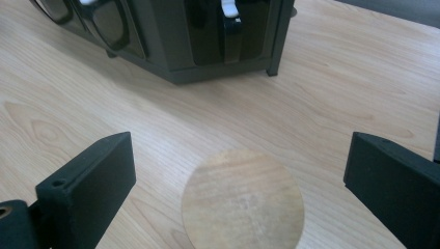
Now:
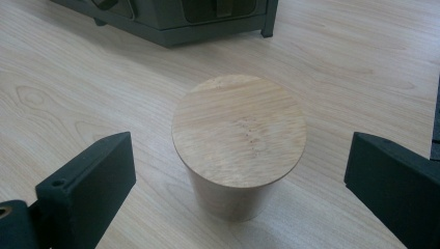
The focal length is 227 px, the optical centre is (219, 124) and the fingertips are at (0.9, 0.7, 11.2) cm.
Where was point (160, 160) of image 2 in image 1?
[166, 205]
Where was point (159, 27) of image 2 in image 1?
[168, 68]
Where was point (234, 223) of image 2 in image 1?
out of view
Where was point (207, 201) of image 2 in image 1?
out of view
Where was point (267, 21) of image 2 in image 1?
[272, 63]
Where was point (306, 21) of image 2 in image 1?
[311, 59]
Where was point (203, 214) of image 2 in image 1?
out of view
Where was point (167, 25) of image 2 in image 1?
[176, 66]
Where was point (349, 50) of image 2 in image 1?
[351, 93]
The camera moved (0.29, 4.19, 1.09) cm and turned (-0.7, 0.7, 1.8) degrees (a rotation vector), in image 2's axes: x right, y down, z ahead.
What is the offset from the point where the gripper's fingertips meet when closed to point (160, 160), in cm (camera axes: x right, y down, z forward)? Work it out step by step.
In image 1: (166, 205)
Lens distortion: small
Without the rotation = (166, 205) rotated by (0.7, -0.7, -1.8) degrees = (166, 204)
Parallax in y = 204 - 160 = 44 px
Pixels from centre = 204 - 124 = 80 px
Depth = (focal length * move down - pixels from centre * move ahead) / parallax = (227 * 4.19 - 80 * 1.09) / 44 = (951.13 - 87.2) / 44 = 863.93 / 44 = 19.6 cm
Right of the camera = (x - centre x) * depth / focal length = (160 - 219) * 19.6 / 227 = -5.1 cm
Down from the camera = (y - centre y) * depth / focal length = (160 - 124) * 19.6 / 227 = 3.1 cm
Offset = (right, down, depth) - fingertips = (-5.1, 3.1, 19.6) - (0.9, 0.7, 11.2) = (-6.0, 2.4, 8.4) cm
If I closed now, would that point be between the fingertips? no
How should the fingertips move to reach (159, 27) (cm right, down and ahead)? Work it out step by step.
In image 1: (168, 68)
Lens distortion: small
Without the rotation = (168, 68) rotated by (0.7, -0.7, -1.8) degrees = (163, 67)
Parallax in y = 67 - 27 = 40 px
Pixels from centre = 67 - 124 = -57 px
Depth = (focal length * move down - pixels from centre * move ahead) / parallax = (227 * 4.19 - (-57) * 1.09) / 40 = (951.13 - (-62.13)) / 40 = 1013.26 / 40 = 25.3 cm
Right of the camera ≈ -6.8 cm
Down from the camera ≈ -10.9 cm
Offset = (right, down, depth) - fingertips = (-6.8, -10.9, 25.3) - (0.9, 0.7, 11.2) = (-7.7, -11.6, 14.1) cm
If I closed now, would that point be between the fingertips? no
